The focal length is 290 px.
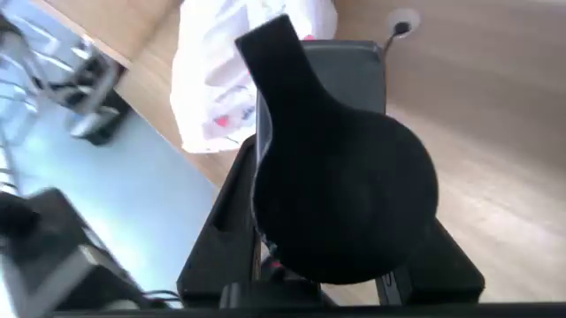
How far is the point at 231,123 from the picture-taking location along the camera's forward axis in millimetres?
531

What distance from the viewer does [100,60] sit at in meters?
1.791

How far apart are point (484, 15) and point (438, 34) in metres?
0.061

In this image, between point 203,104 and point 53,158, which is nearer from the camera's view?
point 203,104

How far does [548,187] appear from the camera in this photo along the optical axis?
31.2 centimetres

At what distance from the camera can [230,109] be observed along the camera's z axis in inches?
21.56

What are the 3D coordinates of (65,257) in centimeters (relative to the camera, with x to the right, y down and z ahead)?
(-36.8, 17.0, 48.1)

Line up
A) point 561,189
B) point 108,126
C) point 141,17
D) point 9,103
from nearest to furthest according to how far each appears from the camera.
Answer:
point 561,189 → point 141,17 → point 108,126 → point 9,103

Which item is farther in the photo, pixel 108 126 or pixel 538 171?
pixel 108 126

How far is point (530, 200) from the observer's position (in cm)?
31.5

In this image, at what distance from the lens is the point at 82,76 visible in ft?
5.665

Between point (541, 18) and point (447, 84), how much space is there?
0.457 ft

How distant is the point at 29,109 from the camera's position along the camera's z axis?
257.7 centimetres

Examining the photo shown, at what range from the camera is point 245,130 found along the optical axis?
47.3 centimetres

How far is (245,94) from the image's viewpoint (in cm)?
54.9

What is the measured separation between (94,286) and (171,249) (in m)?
1.050

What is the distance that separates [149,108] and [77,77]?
4.828ft

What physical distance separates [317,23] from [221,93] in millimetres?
224

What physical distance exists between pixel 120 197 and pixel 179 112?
4.966 ft

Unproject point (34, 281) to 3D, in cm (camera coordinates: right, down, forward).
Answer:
(-41.5, 20.8, 47.6)

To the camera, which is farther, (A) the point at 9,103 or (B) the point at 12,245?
(A) the point at 9,103

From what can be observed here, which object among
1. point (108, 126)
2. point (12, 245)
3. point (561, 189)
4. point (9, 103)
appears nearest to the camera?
point (561, 189)

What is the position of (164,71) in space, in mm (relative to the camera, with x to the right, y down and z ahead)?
(-274, -201, 671)
